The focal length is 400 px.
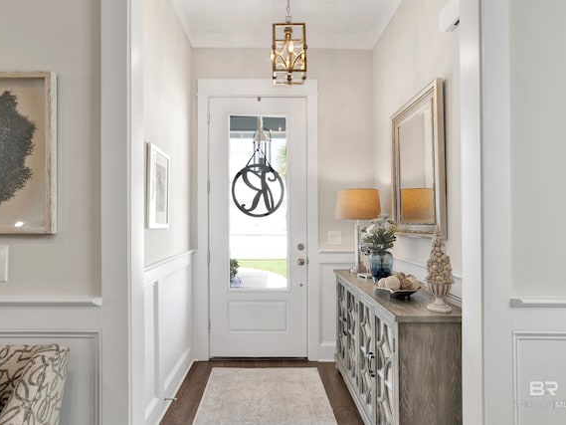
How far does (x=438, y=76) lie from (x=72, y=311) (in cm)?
214

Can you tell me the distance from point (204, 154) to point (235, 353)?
70.5 inches

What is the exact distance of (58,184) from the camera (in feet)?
4.25

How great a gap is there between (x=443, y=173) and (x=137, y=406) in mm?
1814

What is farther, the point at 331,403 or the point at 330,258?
the point at 330,258

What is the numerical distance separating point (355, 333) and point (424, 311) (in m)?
0.92

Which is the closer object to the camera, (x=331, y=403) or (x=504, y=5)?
(x=504, y=5)

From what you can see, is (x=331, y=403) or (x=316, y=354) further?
(x=316, y=354)

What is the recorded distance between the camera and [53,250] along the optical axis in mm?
1299

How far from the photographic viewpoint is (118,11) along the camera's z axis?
127 centimetres

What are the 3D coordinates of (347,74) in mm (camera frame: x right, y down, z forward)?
(580, -1240, 3616)

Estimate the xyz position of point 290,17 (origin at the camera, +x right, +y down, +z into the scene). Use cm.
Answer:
(6, -156, 322)

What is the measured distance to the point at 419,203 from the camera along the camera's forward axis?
247cm

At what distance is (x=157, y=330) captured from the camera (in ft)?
8.02

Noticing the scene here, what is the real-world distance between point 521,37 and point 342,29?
2.45m

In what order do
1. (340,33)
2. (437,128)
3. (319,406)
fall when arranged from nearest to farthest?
(437,128), (319,406), (340,33)

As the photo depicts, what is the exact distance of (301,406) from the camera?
8.70 feet

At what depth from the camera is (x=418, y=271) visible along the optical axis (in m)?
2.55

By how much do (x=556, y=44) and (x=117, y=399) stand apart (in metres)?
1.78

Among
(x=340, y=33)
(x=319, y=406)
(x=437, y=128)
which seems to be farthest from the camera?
(x=340, y=33)

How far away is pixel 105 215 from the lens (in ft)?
4.18

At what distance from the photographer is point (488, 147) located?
1.24m

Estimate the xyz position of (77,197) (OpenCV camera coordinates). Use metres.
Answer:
(-0.67, -0.05, 1.30)
